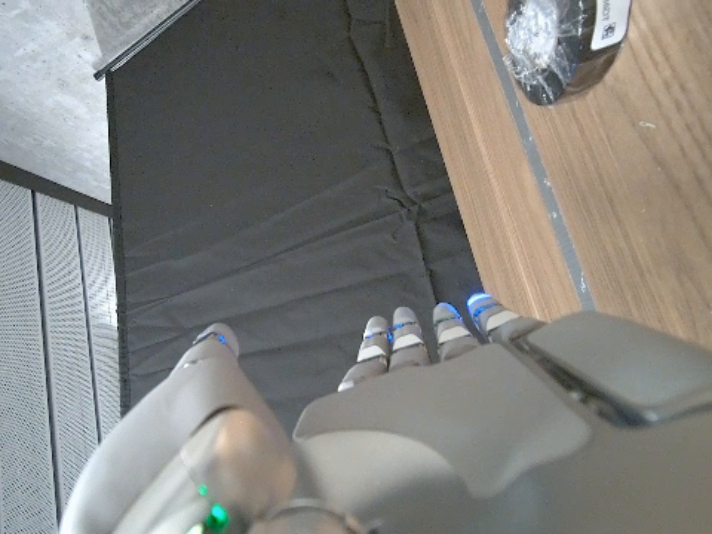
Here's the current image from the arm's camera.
**Question:** Work out how far the point at (613, 55) is from the camera's viewpoint. No need to be exact.
**Answer:** 0.18 m

**Question:** Work out how far the point at (374, 28) is from the camera's viewpoint. No need to be exact.
**Answer:** 0.72 m

**Question:** Work out how far the point at (74, 303) is from the camera's viewpoint. No need to be exact.
**Answer:** 1.35 m

**Question:** Work out how far the point at (9, 300) is from the camera's viewpoint. No need to be exact.
**Answer:** 1.11 m

**Question:** Work out how far the point at (344, 183) is from the camera's viewpoint. No need to be exact.
**Answer:** 0.69 m

